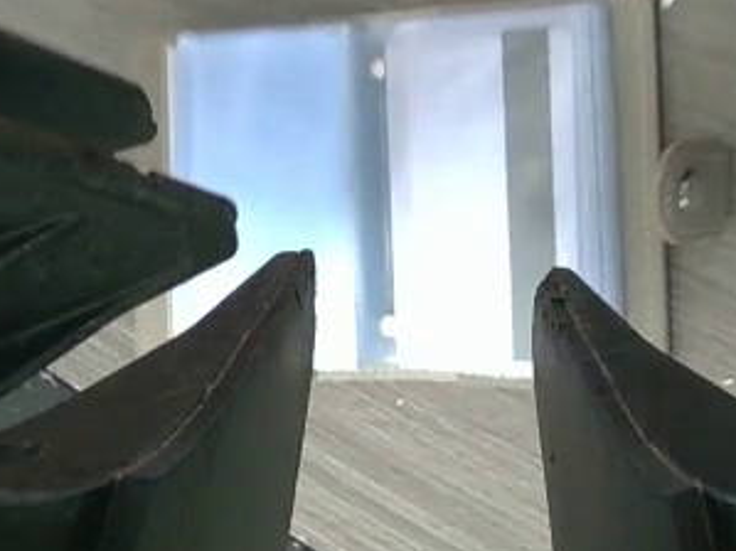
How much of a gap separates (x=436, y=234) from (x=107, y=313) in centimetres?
9.5

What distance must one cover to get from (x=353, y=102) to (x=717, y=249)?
104 millimetres

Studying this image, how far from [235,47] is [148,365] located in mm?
189

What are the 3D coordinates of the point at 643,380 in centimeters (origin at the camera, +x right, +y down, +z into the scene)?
(2.8, 1.1, 9.7)

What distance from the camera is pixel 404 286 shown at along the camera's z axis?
0.869 ft

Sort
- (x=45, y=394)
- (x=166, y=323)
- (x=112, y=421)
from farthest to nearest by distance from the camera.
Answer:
(x=45, y=394) → (x=166, y=323) → (x=112, y=421)

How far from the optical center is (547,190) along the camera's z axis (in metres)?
0.24

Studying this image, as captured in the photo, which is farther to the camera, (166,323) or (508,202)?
(166,323)

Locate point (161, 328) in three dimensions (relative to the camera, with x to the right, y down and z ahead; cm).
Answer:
(-6.7, 1.7, 32.2)

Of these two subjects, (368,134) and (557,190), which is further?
(368,134)

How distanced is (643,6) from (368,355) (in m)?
0.12

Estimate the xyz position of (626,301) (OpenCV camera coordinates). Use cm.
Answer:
(6.4, 0.6, 23.8)

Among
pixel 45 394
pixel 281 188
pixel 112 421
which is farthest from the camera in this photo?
pixel 45 394

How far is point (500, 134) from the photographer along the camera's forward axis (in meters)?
0.24

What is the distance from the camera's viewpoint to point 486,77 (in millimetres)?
244

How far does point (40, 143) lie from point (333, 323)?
0.381 feet

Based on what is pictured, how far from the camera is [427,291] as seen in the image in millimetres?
262

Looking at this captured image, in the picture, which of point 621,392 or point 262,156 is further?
point 262,156

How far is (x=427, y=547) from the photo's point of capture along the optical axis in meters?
0.28

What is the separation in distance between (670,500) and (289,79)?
0.22m

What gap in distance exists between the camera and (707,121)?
8.98 inches

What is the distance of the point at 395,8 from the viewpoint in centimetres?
26.4

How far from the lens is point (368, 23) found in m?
0.26
